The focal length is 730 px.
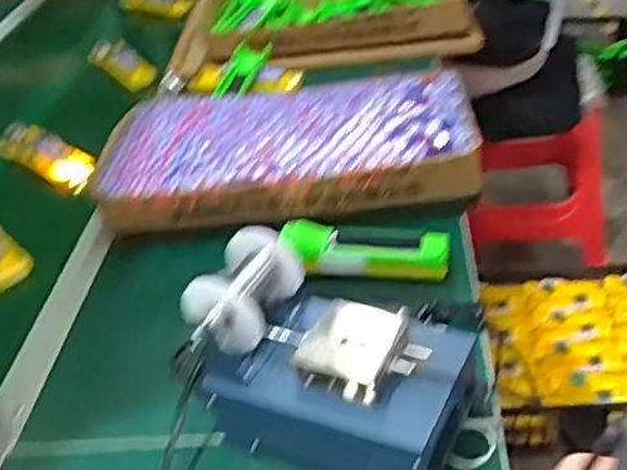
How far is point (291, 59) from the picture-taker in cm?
120.4

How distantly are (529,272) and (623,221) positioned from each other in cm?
45.7

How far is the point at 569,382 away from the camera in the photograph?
1.379 metres

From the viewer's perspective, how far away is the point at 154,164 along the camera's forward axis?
830mm

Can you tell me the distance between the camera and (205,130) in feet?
2.916

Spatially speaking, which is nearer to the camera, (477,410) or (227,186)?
(477,410)

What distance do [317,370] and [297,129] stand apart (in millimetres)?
385

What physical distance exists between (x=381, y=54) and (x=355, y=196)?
488mm

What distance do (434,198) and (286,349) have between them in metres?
0.315

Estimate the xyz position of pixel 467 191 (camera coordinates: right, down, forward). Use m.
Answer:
(0.166, -0.048, 0.786)

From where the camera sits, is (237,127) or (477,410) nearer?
(477,410)

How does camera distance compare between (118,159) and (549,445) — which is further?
(549,445)

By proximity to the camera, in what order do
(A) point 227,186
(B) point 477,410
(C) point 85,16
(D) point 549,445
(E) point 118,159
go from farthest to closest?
(C) point 85,16, (D) point 549,445, (E) point 118,159, (A) point 227,186, (B) point 477,410

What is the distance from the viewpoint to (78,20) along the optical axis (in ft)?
6.047

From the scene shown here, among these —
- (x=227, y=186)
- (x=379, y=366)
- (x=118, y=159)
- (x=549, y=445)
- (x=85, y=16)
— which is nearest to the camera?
(x=379, y=366)

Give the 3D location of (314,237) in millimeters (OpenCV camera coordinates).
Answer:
(1, 3, 724)

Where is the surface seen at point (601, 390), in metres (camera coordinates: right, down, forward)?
(0.546, 0.295, 1.351)

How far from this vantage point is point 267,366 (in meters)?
0.549

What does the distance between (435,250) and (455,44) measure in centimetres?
58.5

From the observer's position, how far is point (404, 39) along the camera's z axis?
3.835 feet

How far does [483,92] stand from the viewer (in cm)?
162.8

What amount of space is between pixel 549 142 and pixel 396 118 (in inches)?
45.56

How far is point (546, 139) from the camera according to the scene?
1.884m
